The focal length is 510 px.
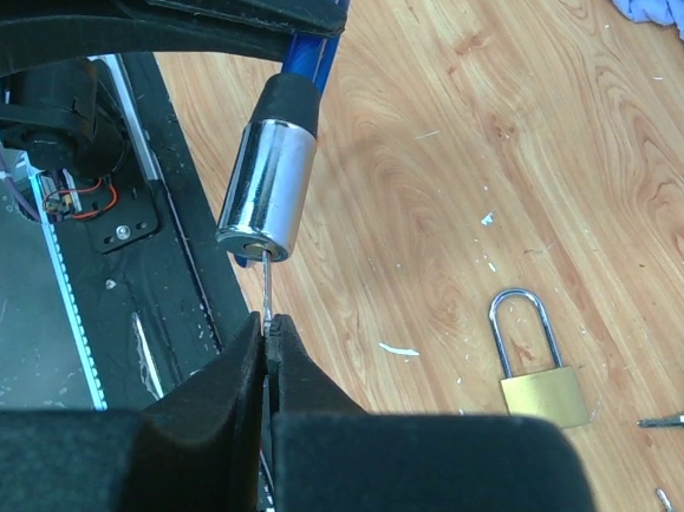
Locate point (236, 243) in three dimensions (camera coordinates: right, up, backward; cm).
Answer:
(-3.1, 0.4, -14.8)

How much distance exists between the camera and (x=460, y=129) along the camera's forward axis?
1.554 feet

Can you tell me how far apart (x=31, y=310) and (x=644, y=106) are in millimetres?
593

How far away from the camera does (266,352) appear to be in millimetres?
114

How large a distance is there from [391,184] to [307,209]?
79 mm

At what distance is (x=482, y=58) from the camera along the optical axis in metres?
0.484

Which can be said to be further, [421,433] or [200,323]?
[200,323]

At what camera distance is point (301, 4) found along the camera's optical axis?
0.174 meters

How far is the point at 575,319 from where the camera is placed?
438 mm

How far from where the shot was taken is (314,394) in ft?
0.286

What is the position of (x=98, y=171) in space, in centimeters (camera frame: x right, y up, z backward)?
(-22.9, 7.9, -45.7)

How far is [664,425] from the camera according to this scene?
16.45 inches

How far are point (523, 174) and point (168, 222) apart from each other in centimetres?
32.9

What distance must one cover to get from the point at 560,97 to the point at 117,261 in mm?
435

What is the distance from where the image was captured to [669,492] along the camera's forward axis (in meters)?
0.412

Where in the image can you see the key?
[266,289]

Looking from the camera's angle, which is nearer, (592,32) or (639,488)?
(639,488)

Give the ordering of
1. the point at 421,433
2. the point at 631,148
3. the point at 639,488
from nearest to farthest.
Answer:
the point at 421,433
the point at 639,488
the point at 631,148
